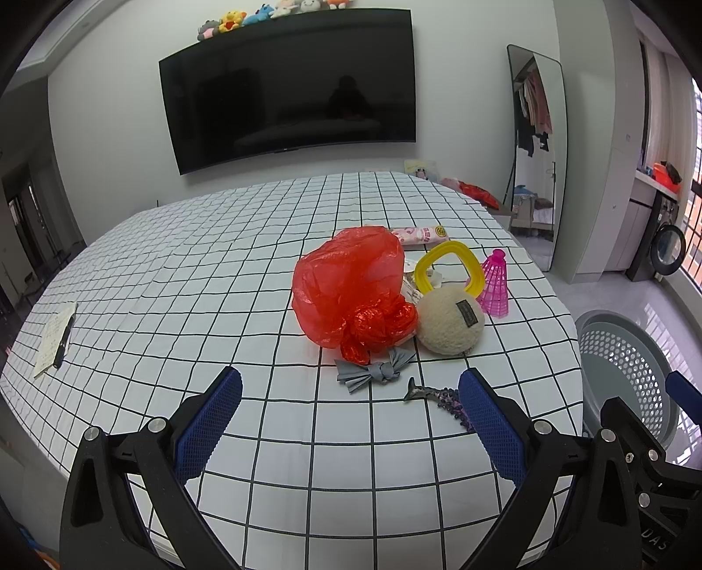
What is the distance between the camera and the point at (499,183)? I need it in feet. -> around 4.6 feet
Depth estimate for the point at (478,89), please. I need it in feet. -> around 3.4 feet
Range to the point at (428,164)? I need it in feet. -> around 4.4 feet
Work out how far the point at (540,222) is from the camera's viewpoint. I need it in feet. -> around 4.4 feet
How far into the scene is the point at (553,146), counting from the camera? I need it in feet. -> around 3.5 feet
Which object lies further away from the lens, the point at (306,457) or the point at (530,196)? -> the point at (530,196)
